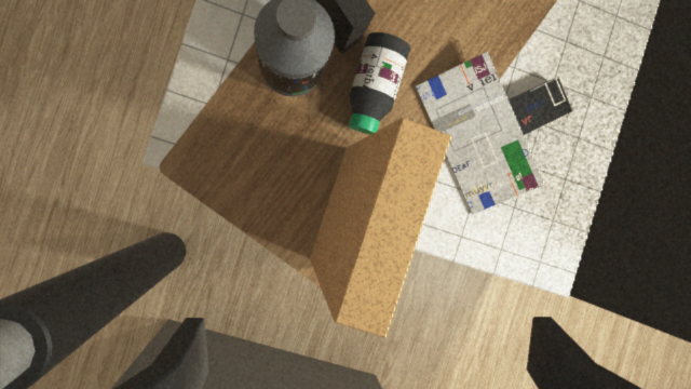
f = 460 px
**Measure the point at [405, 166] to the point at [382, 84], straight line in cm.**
around 21.0cm

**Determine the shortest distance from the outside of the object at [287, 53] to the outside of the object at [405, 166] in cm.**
around 7.2cm

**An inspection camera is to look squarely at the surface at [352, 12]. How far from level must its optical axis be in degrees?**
around 89 deg

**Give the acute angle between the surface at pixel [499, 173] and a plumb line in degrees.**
around 72 deg

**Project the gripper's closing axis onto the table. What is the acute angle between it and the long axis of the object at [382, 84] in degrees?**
around 73 deg

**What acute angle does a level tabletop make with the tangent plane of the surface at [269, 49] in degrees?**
around 54 deg

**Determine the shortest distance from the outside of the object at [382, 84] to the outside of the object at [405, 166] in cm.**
around 2.0cm

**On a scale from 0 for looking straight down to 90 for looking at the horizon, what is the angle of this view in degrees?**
around 8 deg

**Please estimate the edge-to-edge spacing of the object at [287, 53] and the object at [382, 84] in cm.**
around 3.2cm

